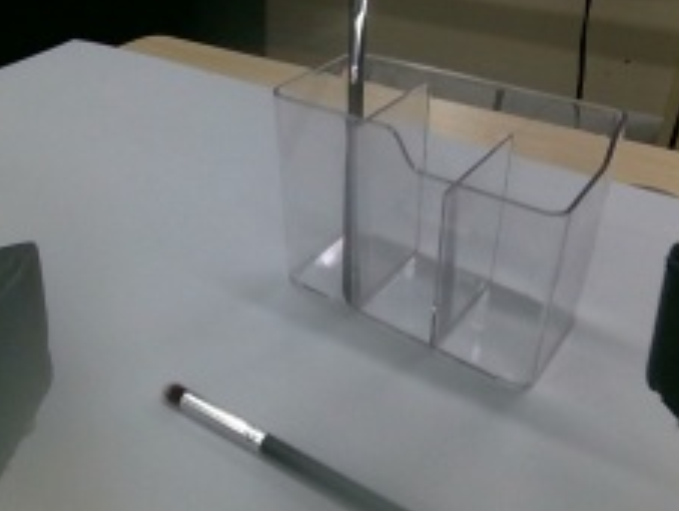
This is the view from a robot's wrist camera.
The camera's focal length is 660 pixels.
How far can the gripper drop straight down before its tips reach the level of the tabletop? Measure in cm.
14.0 cm.
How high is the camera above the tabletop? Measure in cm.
20.9 cm.
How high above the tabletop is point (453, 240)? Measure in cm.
6.2 cm.
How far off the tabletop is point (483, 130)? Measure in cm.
7.9 cm.
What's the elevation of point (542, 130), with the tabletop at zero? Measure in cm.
8.6 cm.
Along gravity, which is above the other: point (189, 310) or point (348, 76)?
Point (348, 76).
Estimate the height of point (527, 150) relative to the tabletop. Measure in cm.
7.6 cm.
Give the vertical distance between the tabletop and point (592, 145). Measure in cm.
8.6 cm.
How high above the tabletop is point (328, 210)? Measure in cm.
5.2 cm.
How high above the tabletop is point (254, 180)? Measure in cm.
0.0 cm.
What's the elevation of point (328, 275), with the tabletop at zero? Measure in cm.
1.5 cm.
